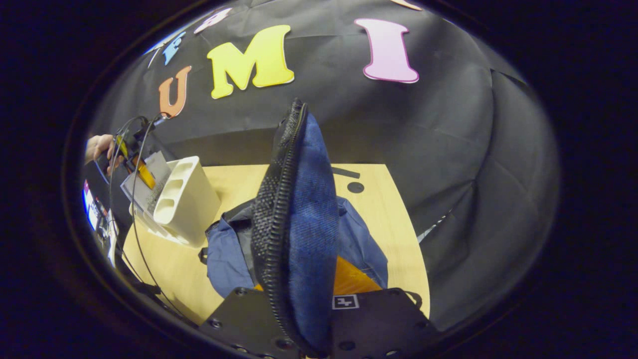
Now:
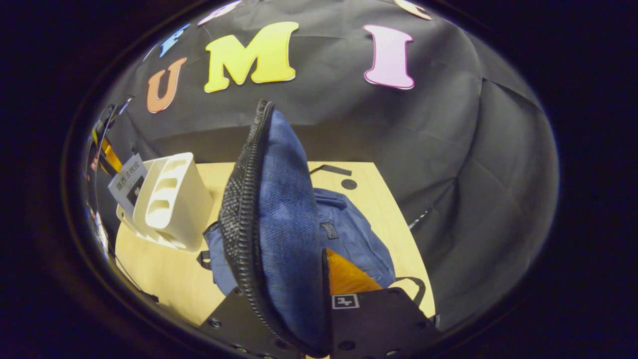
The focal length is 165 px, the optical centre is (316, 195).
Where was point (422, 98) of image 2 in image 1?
[432, 92]
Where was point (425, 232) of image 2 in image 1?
[442, 239]
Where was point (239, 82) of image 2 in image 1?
[242, 87]
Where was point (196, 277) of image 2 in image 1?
[195, 271]
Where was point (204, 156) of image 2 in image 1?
[215, 159]
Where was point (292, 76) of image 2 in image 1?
[291, 78]
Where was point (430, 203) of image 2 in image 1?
[448, 208]
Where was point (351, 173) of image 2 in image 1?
[359, 176]
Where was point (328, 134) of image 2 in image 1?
[334, 135]
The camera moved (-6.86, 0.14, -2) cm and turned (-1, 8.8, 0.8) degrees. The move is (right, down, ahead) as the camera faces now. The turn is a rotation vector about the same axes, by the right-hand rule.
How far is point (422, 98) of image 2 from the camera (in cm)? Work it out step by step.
Same point in image 1: (432, 92)
Lens distortion: too large to triangulate
Depth ~ 41.2 cm
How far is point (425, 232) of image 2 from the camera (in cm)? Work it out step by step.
Same point in image 1: (442, 239)
Lens distortion: too large to triangulate
Depth ~ 76.3 cm
